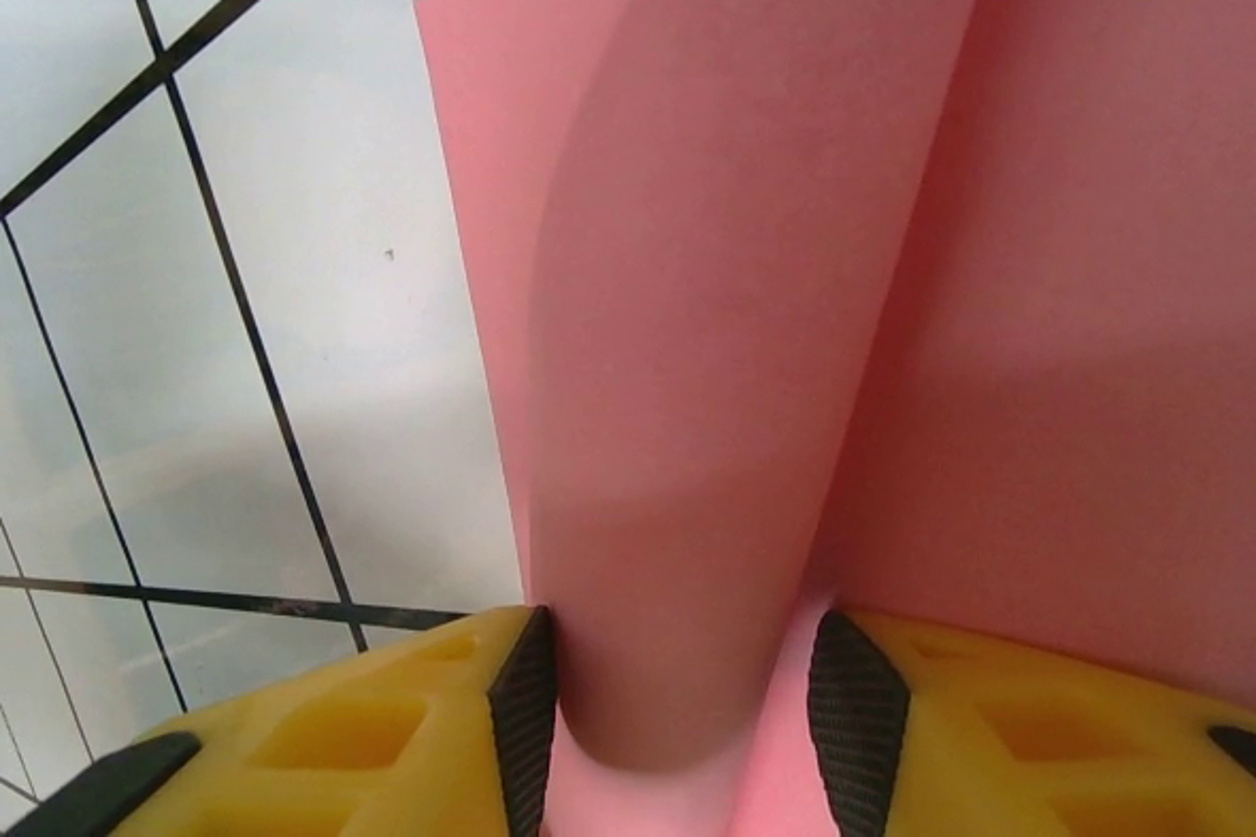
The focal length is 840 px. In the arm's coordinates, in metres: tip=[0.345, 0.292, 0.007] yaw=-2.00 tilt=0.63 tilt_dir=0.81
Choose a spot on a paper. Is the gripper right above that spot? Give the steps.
Paper: at (1099, 458)
Going straight down, the gripper lands at: (699, 645)
Offset right in the image ≈ 0.038 m
Offset up in the image ≈ 0.030 m
Image right, in the arm's axes = (cos(yaw), sin(yaw)) = (cos(-2.00), sin(-2.00)) = (-0.416, -0.909)
Image up, in the arm's axes = (-sin(yaw), cos(yaw)) = (0.909, -0.416)
Move = offset right × image right + offset up × image up = 0.038 × (-0.416, -0.909) + 0.030 × (0.909, -0.416) = (0.011, -0.047) m
Target = tip + move = (0.345, 0.292) + (0.011, -0.047) = (0.356, 0.245) m
Length of the move = √(0.011² + (-0.047)²) = 0.048 m
Lined up (within 0.02 m)? 0.048 ≥ 0.02, so no
